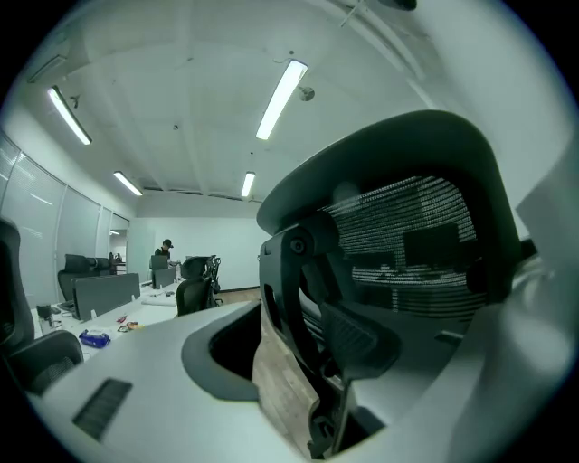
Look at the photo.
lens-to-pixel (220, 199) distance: 4.4 m
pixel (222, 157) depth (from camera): 2.7 m
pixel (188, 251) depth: 3.7 m
